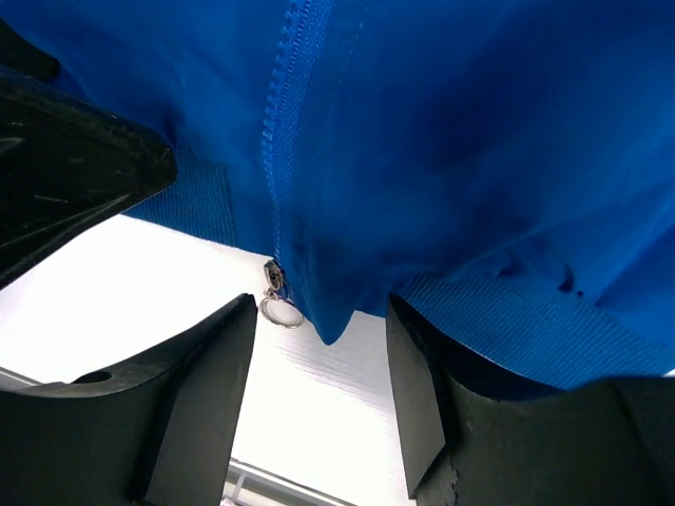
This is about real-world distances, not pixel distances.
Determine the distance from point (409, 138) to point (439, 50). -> about 2.3 cm
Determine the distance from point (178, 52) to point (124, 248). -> about 10.7 cm
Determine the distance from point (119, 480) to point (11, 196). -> about 6.0 cm
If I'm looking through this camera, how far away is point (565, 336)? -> about 14.1 cm
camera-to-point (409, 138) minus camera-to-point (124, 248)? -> about -7.5 cm
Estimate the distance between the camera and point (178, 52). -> about 11.4 cm
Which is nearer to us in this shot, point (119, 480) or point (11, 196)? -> point (119, 480)
